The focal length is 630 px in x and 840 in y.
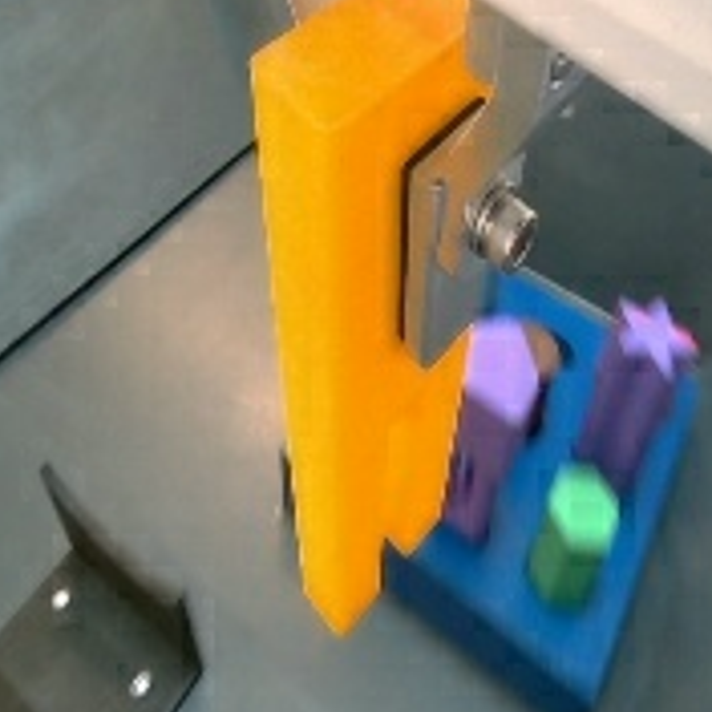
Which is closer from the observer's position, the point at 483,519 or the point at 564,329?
the point at 483,519

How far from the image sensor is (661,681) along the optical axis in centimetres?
35.8

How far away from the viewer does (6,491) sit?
471mm

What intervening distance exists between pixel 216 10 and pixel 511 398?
55.8 centimetres

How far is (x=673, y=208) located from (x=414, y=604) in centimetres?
34.0

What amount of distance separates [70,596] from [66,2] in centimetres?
43.7

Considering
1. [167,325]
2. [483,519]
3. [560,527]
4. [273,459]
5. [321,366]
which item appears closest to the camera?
[321,366]

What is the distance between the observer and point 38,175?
58.1 centimetres

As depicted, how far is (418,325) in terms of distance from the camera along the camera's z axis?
0.14 m

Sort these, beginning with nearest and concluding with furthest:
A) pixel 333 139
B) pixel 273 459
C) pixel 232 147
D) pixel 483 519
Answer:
pixel 333 139 < pixel 483 519 < pixel 273 459 < pixel 232 147

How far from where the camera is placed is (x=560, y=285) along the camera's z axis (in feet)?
2.01

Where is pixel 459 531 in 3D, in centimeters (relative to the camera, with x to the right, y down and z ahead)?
(6.7, 8.5, 40.3)

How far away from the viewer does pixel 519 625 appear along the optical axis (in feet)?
1.21

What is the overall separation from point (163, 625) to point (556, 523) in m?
0.24

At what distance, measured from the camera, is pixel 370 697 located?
39.3 centimetres

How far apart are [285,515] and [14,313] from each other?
11.15 inches

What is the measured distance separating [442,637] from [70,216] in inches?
17.26

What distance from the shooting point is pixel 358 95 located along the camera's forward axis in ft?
0.38

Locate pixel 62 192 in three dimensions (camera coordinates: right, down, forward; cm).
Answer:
(-27.1, -11.3, 59.2)

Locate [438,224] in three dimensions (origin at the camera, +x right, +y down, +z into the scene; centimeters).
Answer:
(1.7, -1.9, 12.7)

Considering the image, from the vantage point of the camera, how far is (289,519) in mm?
463

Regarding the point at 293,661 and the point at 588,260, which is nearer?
the point at 293,661
